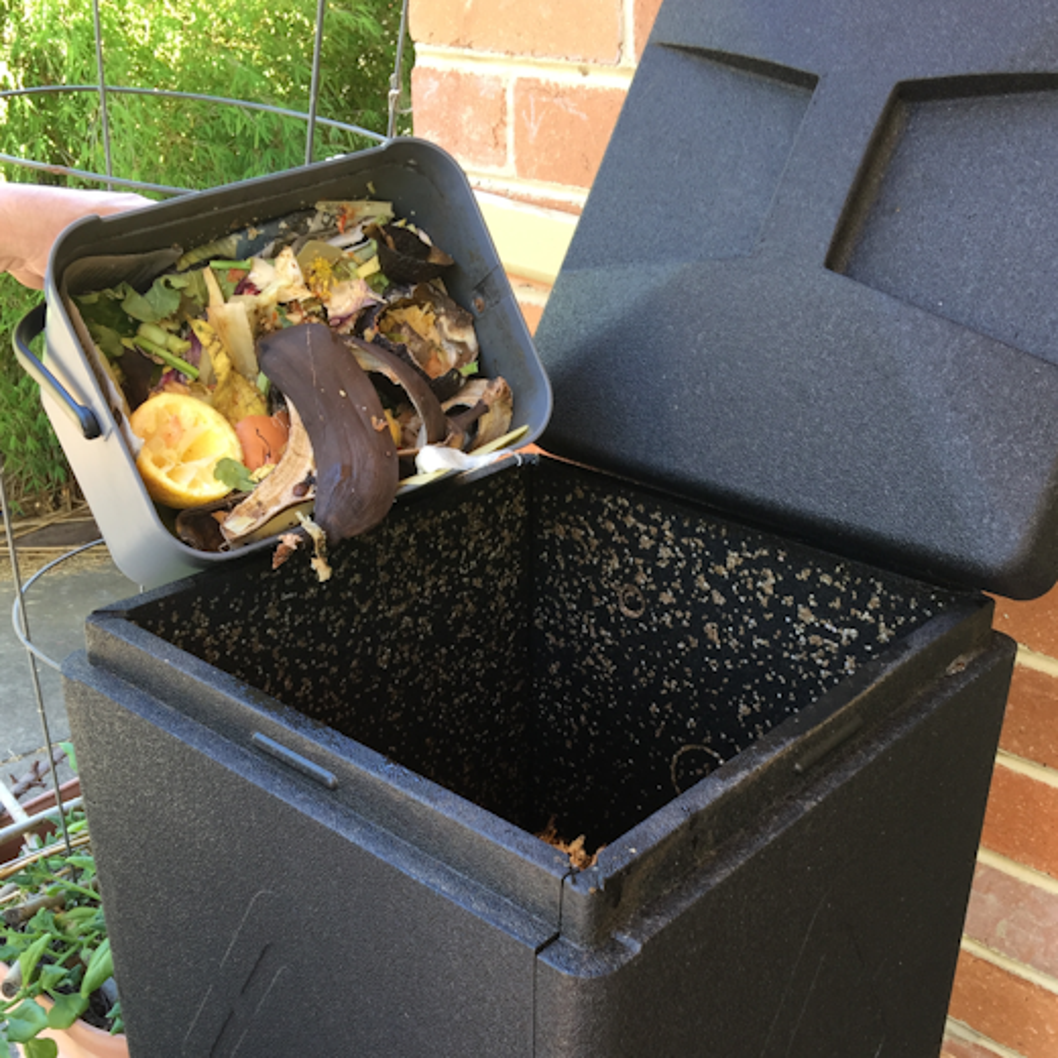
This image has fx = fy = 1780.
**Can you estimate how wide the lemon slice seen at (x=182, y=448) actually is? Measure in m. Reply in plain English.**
Approximately 0.062 meters.

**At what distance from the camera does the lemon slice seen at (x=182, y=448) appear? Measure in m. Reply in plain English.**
That's 0.951 meters.

